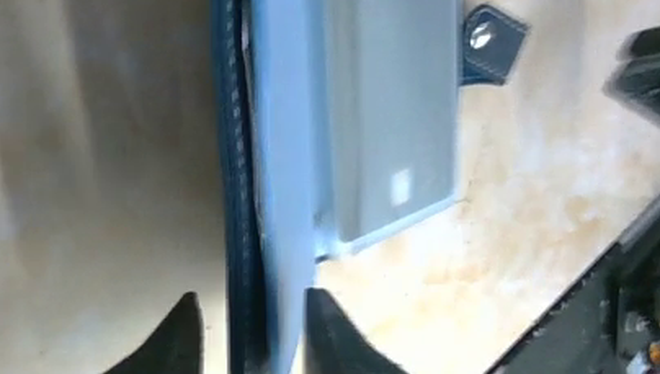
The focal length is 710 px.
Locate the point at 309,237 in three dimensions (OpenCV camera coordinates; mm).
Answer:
(-5, 12, 172)

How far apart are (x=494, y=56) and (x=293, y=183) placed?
119 mm

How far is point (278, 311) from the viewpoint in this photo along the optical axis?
145 millimetres

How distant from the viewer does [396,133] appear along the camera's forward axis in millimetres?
216

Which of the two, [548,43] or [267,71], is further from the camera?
[548,43]

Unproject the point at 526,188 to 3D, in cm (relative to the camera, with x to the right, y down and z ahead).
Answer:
(8.5, 0.1, 32.1)

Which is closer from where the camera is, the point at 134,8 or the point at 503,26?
the point at 134,8

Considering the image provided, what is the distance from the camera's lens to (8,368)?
0.146 m

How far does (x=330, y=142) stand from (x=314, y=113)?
0.012 metres

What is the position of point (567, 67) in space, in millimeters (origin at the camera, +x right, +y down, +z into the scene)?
(105, -53, 329)

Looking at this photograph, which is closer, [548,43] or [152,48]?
[152,48]

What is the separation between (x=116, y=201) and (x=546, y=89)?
0.217 meters

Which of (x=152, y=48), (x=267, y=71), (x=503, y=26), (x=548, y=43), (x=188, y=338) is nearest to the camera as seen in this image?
(x=188, y=338)

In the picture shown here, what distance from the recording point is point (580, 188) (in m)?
0.369

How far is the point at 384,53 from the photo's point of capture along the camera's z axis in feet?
0.676

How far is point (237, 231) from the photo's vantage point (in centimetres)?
13.3

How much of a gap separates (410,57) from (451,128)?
0.035m

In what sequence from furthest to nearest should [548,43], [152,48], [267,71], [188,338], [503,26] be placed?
[548,43] → [503,26] → [152,48] → [267,71] → [188,338]

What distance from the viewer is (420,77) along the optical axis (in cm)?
22.2

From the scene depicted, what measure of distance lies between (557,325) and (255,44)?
29.2 cm

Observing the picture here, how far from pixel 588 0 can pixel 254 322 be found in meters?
0.260

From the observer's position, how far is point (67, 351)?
0.156 metres

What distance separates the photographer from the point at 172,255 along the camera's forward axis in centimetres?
17.5
